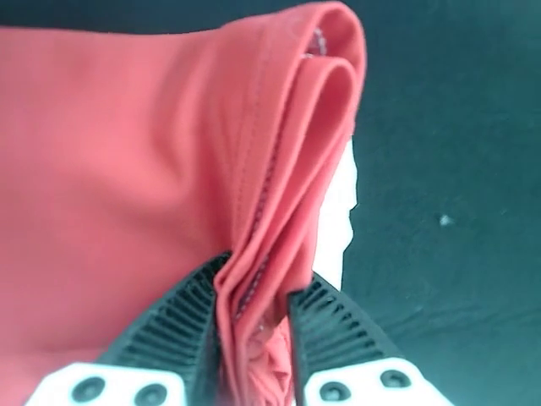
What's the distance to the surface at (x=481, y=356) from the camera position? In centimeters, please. 28.5 cm
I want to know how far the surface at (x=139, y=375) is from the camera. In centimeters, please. 7.5 cm
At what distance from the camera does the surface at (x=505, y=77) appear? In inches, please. 12.7 in
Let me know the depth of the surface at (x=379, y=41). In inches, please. 11.5 in
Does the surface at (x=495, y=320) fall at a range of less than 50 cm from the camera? yes
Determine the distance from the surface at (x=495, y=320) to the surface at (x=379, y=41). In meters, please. 0.229 m
